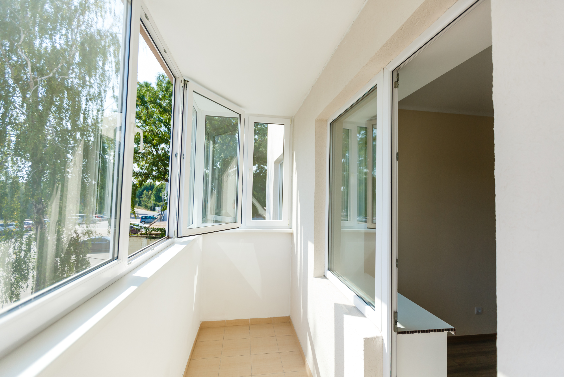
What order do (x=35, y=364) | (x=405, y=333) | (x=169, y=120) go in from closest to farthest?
(x=35, y=364), (x=405, y=333), (x=169, y=120)

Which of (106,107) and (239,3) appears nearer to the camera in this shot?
(106,107)

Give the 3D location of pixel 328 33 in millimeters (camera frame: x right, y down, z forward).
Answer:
(309, -1026, 1810)

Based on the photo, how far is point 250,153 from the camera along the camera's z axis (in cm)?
371

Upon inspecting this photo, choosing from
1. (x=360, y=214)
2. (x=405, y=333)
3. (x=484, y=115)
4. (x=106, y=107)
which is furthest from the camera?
(x=484, y=115)

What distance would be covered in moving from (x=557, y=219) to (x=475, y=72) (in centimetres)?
208

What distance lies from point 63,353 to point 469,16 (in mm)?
1781

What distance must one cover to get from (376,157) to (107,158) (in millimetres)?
1366

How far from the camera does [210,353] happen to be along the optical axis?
278cm

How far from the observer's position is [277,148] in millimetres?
3809

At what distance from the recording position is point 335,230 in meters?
2.29

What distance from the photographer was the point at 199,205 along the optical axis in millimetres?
2674

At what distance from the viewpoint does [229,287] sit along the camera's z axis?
11.3 feet

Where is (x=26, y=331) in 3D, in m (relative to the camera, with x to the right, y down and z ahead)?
(-0.69, 0.38, 0.74)

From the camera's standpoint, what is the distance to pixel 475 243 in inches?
126

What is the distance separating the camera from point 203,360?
265 cm

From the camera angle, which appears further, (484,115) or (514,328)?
(484,115)

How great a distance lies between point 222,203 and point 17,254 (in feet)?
7.71

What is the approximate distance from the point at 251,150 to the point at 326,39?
204 cm

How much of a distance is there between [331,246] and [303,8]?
1.78m

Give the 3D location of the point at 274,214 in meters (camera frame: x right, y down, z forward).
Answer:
(-0.10, 0.35, 3.75)

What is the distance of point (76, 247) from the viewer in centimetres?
99
